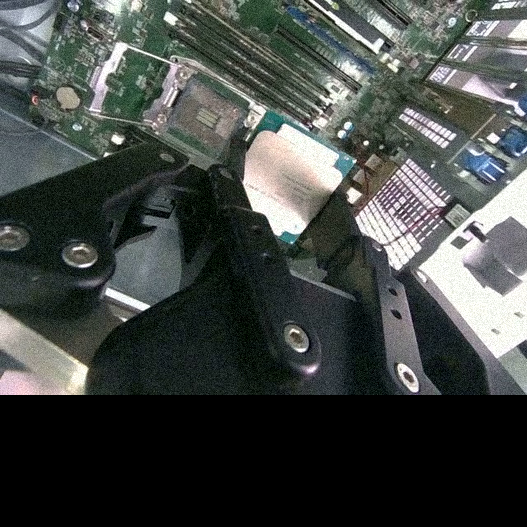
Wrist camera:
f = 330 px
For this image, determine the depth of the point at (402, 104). 29.7 centimeters
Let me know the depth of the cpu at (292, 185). 14.5 centimeters
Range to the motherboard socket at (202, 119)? 30.3 centimeters
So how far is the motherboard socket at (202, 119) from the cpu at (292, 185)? 18.6 centimeters
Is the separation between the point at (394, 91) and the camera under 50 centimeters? Yes
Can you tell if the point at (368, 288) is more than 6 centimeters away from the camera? Yes
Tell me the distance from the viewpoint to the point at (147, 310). 6.3 centimeters
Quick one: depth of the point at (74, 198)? 7.1 centimeters
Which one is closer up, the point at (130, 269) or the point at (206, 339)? The point at (206, 339)
